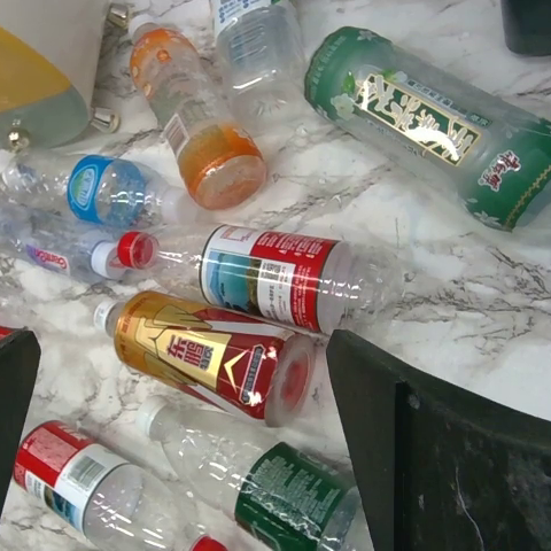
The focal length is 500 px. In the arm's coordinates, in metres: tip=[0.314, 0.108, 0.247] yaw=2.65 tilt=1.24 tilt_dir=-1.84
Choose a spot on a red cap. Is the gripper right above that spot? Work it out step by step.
Red cap: pixel (136, 246)
Going straight down, the gripper lands at: (371, 389)
Gap right in the image ≈ -0.170 m
Gap up in the image ≈ 0.123 m
Image right, in the arm's axes = (cos(yaw), sin(yaw)) = (cos(2.65), sin(2.65)) = (-0.882, 0.472)
Image up, in the arm's axes = (-sin(yaw), cos(yaw)) = (-0.472, -0.882)
Move = gap right × image right + gap up × image up = -0.170 × (-0.882, 0.472) + 0.123 × (-0.472, -0.882) = (0.092, -0.189) m
New position = tip + move = (0.314, 0.108) + (0.092, -0.189) = (0.406, -0.081) m
Distance to move = √(0.092² + (-0.189)²) = 0.210 m
Lined up (within 0.02 m)? 0.210 ≥ 0.02, so no
